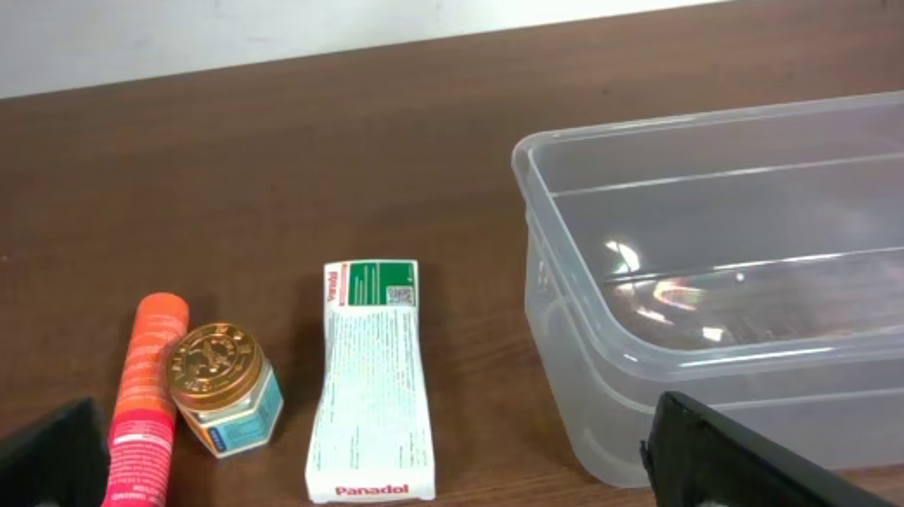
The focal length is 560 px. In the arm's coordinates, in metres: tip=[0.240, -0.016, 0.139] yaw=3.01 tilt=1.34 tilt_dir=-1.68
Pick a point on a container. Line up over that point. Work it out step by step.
Container: pixel (226, 390)
Going straight down, the gripper lands: below the image
Error right in the image: about -0.073 m
Error up in the image: about 0.084 m
Image right, in the arm's axes = (cos(yaw), sin(yaw)) = (cos(3.01), sin(3.01)) = (-0.991, 0.131)
Image up, in the arm's axes = (-sin(yaw), cos(yaw)) = (-0.131, -0.991)
Move = error right * image right + error up * image up = -0.073 * (-0.991, 0.131) + 0.084 * (-0.131, -0.991) = (0.061, -0.093) m
Goal = tip + move = (0.240, -0.016) + (0.061, -0.093) = (0.301, -0.109) m
Distance to move = sqrt(0.061^2 + (-0.093)^2) = 0.111 m
Lined up before moving (within 0.02 m)? 0.111 >= 0.02, so no
